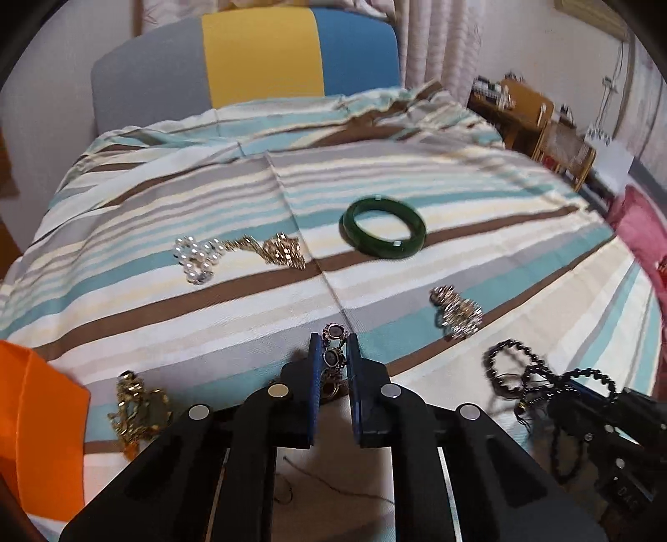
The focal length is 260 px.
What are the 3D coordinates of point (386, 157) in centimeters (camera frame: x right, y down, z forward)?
(6.9, -15.7, 30.2)

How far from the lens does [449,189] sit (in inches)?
10.64

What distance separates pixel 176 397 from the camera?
11.3cm

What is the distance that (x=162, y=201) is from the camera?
0.22m

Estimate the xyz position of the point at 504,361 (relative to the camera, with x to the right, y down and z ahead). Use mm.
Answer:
(114, 55, 138)

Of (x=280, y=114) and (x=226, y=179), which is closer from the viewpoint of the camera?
(x=226, y=179)

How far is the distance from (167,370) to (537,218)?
42.6 cm

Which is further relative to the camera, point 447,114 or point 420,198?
point 447,114

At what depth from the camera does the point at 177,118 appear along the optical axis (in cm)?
54.1

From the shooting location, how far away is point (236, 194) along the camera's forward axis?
0.753ft

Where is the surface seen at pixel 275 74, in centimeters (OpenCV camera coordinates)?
(-18.3, -64.5, 60.6)

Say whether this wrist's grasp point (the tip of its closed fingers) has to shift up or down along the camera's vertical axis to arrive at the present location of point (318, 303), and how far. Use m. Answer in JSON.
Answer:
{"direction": "up", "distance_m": 0.020}

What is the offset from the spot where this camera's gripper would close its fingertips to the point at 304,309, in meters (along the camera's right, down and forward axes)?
(-0.018, -0.016, 0.029)

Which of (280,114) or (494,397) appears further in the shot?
(280,114)

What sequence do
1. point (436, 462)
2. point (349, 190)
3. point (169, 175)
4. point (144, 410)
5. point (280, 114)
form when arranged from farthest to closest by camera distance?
point (280, 114) > point (169, 175) > point (349, 190) > point (144, 410) > point (436, 462)

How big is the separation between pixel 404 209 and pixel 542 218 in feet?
0.76

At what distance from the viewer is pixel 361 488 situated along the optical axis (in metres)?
0.09

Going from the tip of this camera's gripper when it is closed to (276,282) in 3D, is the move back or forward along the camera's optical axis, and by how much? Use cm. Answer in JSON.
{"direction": "forward", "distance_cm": 4.1}

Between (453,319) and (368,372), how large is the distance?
0.10m

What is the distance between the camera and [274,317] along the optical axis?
15.4 centimetres

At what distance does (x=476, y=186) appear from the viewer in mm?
286

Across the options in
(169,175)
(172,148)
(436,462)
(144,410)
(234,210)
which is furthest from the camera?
(172,148)

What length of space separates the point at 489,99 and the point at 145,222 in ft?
5.74

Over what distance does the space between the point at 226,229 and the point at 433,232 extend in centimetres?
18.2

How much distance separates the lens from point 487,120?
117.1 centimetres

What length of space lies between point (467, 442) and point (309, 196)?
226 millimetres

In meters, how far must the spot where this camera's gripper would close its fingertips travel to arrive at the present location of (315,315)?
0.03
